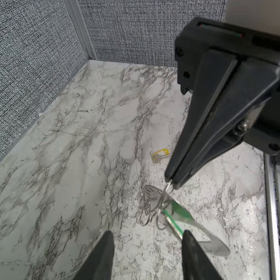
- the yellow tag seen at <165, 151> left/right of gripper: right
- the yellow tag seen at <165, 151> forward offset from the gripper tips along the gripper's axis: 32.6 centimeters
